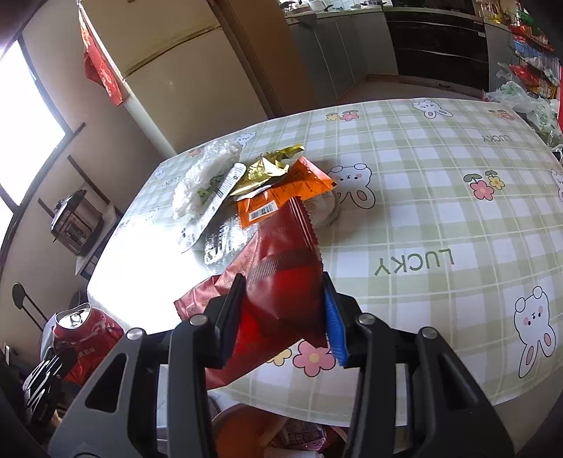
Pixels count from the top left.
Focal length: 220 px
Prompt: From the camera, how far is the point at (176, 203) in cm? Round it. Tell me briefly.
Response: 35 cm from the camera.

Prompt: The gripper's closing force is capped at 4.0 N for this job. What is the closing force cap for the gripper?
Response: 4.0 N

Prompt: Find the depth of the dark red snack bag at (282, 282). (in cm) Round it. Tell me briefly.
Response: Close to 10 cm.

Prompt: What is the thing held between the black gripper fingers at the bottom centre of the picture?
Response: It is a shiny, crumpled red wrapper or packet.

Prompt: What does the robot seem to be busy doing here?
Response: It seems to be clearing used wrappers and packaging off a table.

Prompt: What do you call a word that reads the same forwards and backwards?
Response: A palindrome

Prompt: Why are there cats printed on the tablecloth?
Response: The printed animals are actually white rabbits, not cats.

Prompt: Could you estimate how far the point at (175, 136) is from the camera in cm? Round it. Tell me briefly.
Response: I'd estimate 71 cm.

